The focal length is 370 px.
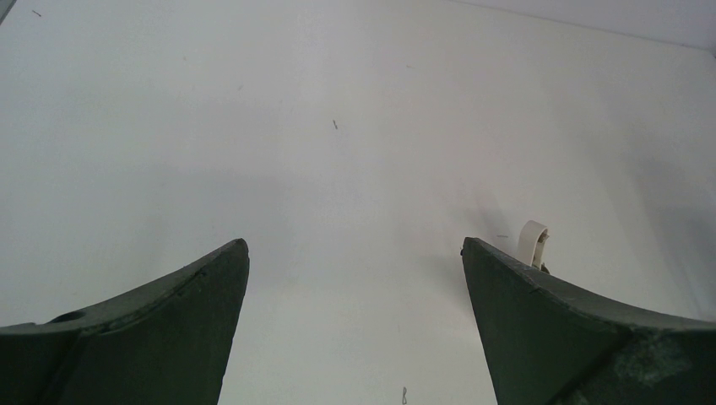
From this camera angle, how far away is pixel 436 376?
29.7 cm

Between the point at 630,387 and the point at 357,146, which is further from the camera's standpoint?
the point at 357,146

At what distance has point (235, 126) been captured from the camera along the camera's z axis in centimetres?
37.2

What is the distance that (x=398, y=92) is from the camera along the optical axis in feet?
1.48

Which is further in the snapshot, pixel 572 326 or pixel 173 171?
pixel 173 171

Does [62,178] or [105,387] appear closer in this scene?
[105,387]

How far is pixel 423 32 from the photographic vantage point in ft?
1.72

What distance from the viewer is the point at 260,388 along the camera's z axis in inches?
10.45

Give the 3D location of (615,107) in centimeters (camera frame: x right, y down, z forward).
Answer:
(38.3, -14.8, 54.3)

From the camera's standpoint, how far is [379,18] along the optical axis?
51.9 cm

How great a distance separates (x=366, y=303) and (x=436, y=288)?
69 mm

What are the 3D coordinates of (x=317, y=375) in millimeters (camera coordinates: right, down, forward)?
(-34, 130, 278)

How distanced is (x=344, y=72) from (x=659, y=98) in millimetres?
522

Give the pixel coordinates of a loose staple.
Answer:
(404, 392)

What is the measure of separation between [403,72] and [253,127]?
0.21m

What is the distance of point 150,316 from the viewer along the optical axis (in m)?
0.08

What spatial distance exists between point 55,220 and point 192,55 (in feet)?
0.73

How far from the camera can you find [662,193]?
18.57 inches
